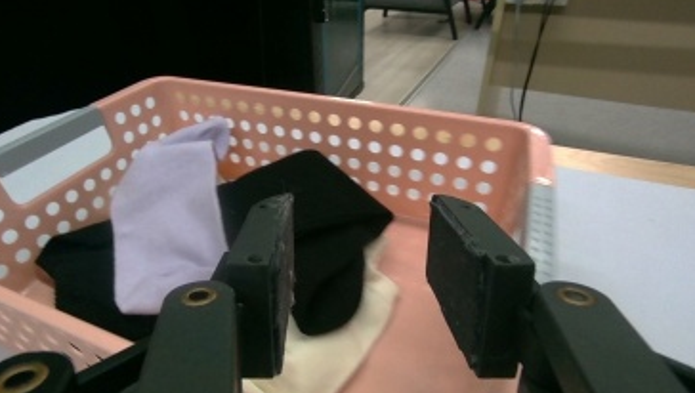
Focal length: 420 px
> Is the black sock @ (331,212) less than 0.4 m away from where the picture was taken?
yes
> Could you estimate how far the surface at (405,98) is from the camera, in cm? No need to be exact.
227 cm
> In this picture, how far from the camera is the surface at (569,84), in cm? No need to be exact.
135 cm
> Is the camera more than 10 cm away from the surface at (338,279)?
yes
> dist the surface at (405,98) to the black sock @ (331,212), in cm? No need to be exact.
212 cm
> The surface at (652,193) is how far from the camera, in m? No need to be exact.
0.33 m
